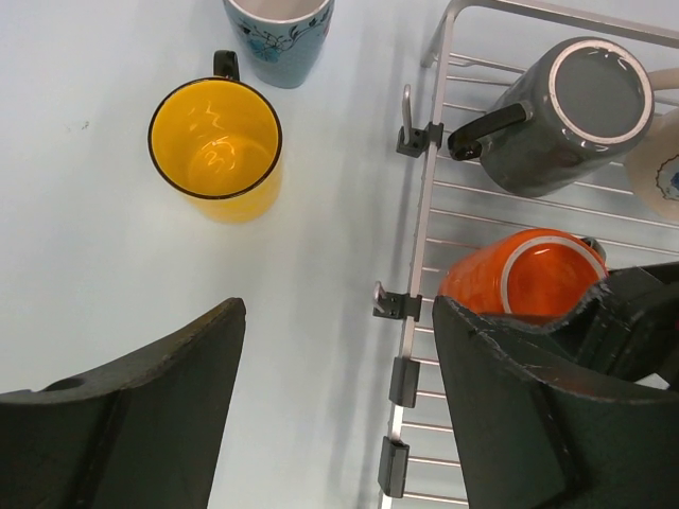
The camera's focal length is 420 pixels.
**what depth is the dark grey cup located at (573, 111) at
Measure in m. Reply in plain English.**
Measured from the camera, the dark grey cup located at (573, 111) is 0.258 metres away.

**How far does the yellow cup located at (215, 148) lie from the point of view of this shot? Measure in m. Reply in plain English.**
Seen from the camera, the yellow cup located at (215, 148) lies at a depth of 0.348 metres.

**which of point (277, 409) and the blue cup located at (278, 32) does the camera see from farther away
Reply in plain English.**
Out of point (277, 409) and the blue cup located at (278, 32), the one further from the camera is point (277, 409).

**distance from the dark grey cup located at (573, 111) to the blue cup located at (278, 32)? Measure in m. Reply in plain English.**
The estimated distance from the blue cup located at (278, 32) to the dark grey cup located at (573, 111) is 0.201 metres.

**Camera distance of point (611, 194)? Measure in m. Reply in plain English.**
The distance from the camera to point (611, 194) is 0.393 metres.

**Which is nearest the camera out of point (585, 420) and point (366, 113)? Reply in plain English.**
Between point (585, 420) and point (366, 113), the one closer to the camera is point (585, 420).

